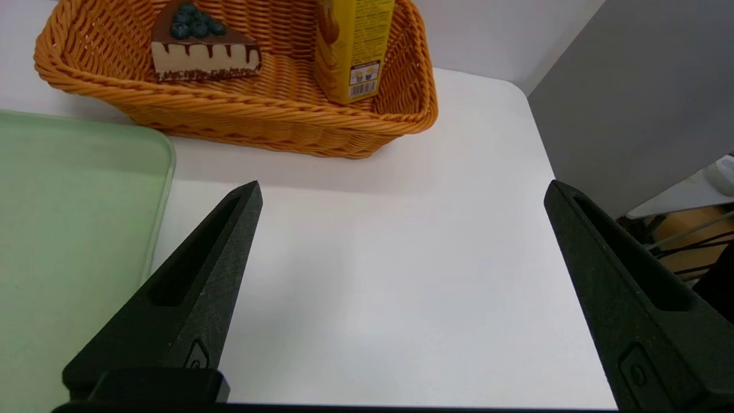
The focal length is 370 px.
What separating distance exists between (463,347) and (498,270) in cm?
8.5

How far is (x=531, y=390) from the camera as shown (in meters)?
0.300

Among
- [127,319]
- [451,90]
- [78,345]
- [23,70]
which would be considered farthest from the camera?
[451,90]

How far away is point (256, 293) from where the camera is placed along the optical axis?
11.36 inches

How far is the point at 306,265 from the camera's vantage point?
1.016ft

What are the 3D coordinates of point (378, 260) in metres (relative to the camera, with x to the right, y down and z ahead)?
(0.008, 0.045, 0.328)

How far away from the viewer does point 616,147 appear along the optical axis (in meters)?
0.670

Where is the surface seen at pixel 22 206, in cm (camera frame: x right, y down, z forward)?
(-26.1, -0.2, 27.7)

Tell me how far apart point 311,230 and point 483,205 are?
182 millimetres

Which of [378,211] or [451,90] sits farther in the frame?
[451,90]

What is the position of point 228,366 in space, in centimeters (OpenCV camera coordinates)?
(-9.9, 11.0, 25.9)

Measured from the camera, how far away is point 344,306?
0.300m

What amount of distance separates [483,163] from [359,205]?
6.40 inches

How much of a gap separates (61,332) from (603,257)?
0.311m

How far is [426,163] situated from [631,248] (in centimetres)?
32.0

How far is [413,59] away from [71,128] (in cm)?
30.9

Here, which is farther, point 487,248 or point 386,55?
point 386,55

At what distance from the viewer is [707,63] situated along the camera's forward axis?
51.4 centimetres

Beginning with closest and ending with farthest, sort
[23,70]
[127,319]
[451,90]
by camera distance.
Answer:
[127,319], [23,70], [451,90]

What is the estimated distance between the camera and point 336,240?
328mm

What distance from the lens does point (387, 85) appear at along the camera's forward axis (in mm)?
398

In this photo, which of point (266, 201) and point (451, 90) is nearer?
point (266, 201)

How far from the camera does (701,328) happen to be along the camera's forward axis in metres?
0.067
